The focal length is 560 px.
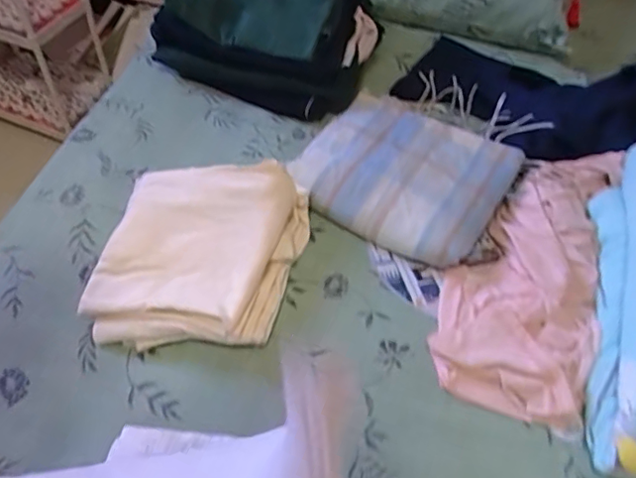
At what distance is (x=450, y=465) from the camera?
574mm

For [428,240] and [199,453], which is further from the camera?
[428,240]

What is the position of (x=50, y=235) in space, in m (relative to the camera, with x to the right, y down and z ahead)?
(-0.339, -0.004, 0.706)

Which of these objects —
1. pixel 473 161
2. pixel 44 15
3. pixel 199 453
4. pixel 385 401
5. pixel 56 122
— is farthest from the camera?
pixel 56 122

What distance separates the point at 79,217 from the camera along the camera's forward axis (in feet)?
2.370

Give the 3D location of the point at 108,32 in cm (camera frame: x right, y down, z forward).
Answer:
(-56.1, -55.3, 149.3)

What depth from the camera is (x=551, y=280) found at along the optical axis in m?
0.676

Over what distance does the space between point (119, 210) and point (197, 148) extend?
14.6 centimetres

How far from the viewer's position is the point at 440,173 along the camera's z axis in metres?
0.743

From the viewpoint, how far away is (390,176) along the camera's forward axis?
2.323 ft

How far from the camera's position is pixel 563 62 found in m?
0.983

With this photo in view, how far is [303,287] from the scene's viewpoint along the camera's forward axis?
2.257ft

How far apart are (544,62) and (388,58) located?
296 mm

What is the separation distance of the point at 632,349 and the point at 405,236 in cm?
28.2

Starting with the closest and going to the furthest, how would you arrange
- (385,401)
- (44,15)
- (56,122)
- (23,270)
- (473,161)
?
(385,401) < (23,270) < (473,161) < (44,15) < (56,122)

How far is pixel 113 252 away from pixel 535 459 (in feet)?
1.707

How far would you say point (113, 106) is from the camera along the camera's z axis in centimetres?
82.8

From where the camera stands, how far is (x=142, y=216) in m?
0.677

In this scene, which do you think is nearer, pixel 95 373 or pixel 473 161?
pixel 95 373

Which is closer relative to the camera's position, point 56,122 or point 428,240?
point 428,240

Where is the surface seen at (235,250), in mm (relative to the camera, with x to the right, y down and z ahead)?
(-96, 13, 649)

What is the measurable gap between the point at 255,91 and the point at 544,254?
46.5 centimetres

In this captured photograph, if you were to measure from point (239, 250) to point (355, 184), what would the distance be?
0.178 m
